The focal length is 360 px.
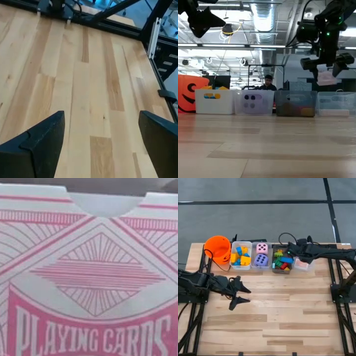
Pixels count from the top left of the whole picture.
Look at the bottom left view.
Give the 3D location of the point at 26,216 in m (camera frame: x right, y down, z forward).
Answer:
(-0.014, -0.011, 0.083)

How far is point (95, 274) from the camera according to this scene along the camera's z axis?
0.281 ft

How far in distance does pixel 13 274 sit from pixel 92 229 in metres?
0.021

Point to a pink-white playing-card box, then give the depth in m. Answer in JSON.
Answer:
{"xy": [100, 315], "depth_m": 0.086}

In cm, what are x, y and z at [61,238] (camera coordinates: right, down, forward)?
(-0.6, -0.6, 8.4)

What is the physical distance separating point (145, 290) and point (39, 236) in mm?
28

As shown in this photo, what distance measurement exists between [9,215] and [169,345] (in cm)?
4.9

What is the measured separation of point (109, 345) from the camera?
8.6 centimetres

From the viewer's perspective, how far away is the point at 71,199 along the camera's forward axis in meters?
0.085

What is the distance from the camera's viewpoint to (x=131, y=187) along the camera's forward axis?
107 mm

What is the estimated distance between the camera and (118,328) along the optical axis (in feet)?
0.284

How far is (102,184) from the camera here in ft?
0.345

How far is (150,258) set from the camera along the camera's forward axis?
3.46 inches

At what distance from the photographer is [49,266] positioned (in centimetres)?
8.4

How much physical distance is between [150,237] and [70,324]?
0.028 m
